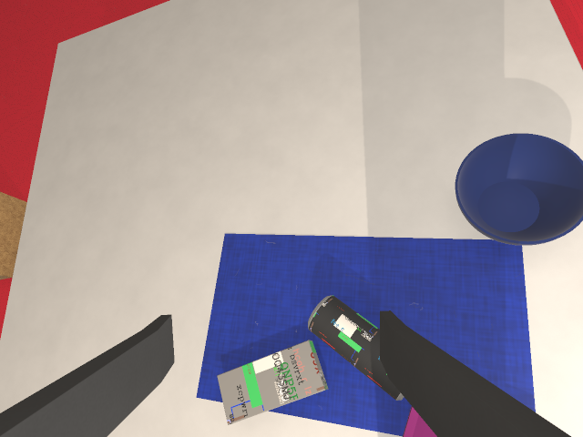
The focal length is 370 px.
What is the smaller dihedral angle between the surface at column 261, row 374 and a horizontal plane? approximately 0°
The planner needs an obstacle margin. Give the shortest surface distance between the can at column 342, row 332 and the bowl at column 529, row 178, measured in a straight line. approximately 0.156 meters
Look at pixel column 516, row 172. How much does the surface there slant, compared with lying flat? approximately 55°
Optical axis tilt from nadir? approximately 26°
